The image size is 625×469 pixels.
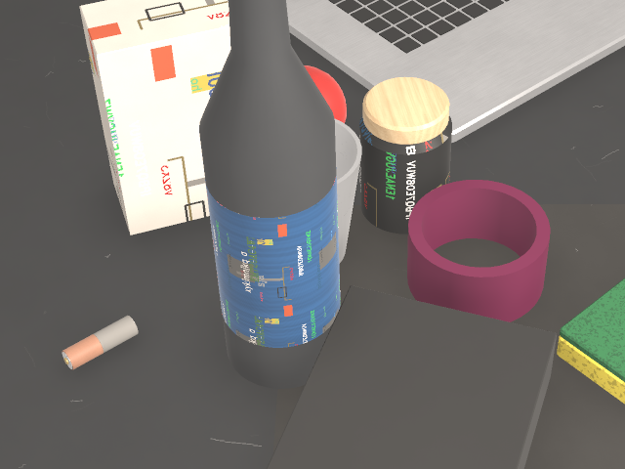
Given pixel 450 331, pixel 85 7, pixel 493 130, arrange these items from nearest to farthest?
pixel 450 331, pixel 85 7, pixel 493 130

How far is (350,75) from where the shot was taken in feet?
3.433

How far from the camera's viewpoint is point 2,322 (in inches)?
34.10

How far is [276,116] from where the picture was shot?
676mm

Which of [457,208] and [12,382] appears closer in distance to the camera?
[12,382]

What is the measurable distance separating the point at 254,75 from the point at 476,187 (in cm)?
25.6

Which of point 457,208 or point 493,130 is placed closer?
point 457,208

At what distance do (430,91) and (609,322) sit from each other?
19.7cm

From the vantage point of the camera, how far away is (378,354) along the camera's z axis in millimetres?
777

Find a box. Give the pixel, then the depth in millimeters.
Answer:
(156, 100), 849 millimeters

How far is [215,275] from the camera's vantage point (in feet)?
2.925

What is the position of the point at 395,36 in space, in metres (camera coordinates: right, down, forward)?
(0.070, -0.165, 1.065)

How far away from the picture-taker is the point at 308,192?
707 millimetres

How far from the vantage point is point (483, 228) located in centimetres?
89.8

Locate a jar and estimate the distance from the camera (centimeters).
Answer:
(402, 149), 85.3 centimeters

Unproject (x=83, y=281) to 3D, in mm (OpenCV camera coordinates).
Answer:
(-160, 33, 891)

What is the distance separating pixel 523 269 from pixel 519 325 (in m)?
0.046

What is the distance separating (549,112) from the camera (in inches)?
39.62

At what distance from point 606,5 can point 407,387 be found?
479 mm
